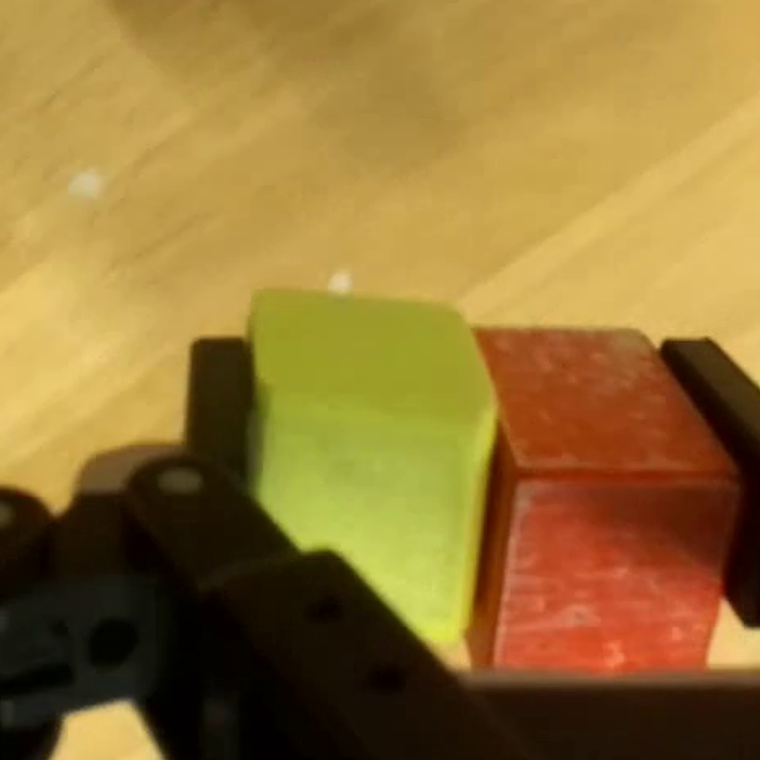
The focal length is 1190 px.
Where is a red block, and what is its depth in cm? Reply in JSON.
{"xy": [614, 483], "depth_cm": 13.4}
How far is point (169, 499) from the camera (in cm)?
11.9
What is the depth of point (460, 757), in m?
0.076
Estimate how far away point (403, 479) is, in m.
0.138
